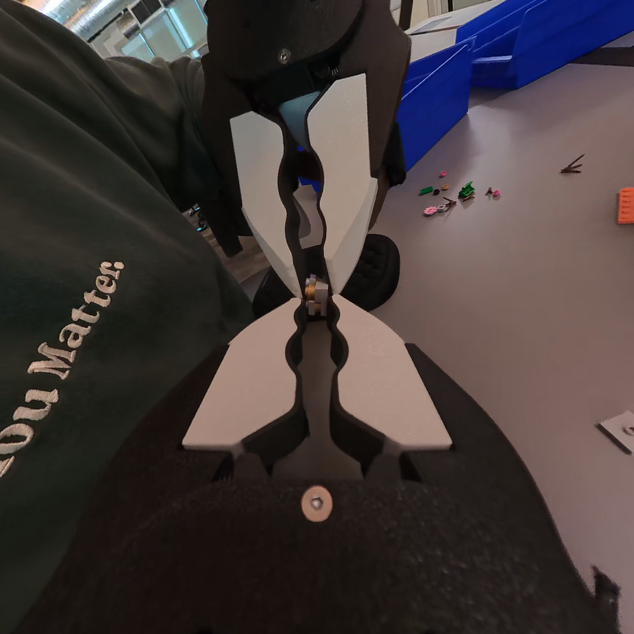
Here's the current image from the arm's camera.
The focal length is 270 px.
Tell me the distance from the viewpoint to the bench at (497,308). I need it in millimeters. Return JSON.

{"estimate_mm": 215}

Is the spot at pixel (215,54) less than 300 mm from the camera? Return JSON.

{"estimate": true}

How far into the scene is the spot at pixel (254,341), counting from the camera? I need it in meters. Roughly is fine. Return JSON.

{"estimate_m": 0.10}

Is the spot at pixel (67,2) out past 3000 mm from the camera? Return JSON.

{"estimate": true}

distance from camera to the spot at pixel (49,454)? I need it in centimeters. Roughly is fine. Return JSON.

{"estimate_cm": 12}

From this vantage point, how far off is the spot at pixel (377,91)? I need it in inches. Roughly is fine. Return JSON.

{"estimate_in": 4}

